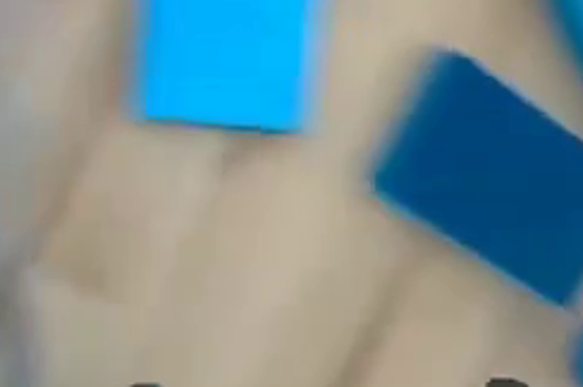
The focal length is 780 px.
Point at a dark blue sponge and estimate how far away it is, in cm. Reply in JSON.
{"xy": [491, 173], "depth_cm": 31.3}
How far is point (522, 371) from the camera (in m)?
0.342
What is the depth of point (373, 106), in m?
0.311
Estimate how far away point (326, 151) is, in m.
0.308
